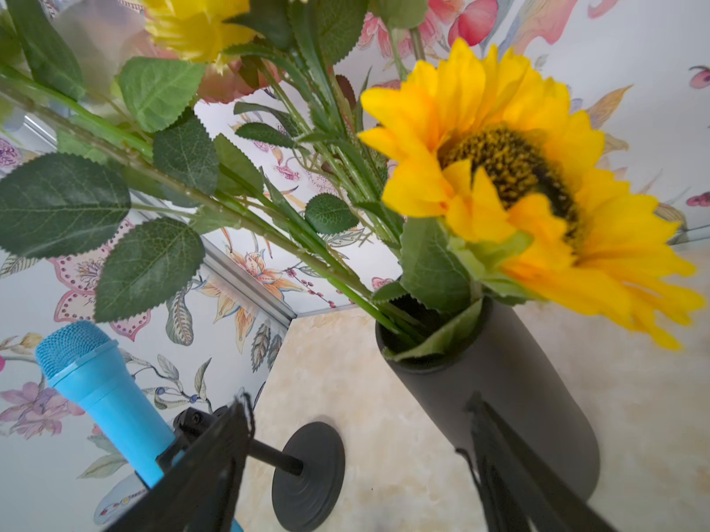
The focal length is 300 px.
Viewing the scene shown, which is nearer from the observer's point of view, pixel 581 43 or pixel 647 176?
pixel 581 43

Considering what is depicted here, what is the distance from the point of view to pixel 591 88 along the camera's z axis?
0.773 feet

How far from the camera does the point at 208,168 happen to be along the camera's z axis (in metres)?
0.13

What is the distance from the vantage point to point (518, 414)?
0.513 ft

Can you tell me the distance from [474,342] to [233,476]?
102mm

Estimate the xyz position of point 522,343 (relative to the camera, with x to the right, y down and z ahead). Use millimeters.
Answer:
(84, 36, 149)

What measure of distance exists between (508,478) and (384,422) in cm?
32.8

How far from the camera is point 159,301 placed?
0.13 meters

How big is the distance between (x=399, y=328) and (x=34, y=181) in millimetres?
174

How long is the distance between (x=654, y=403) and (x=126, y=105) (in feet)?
1.32

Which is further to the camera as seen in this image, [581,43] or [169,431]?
[169,431]

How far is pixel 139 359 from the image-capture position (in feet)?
1.57

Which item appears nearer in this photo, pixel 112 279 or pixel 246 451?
pixel 246 451

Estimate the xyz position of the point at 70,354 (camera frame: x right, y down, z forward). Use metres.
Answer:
(-0.220, 0.064, 0.235)

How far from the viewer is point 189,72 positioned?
0.420 ft

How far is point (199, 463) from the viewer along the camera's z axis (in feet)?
0.23

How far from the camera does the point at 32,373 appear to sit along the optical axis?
0.39m
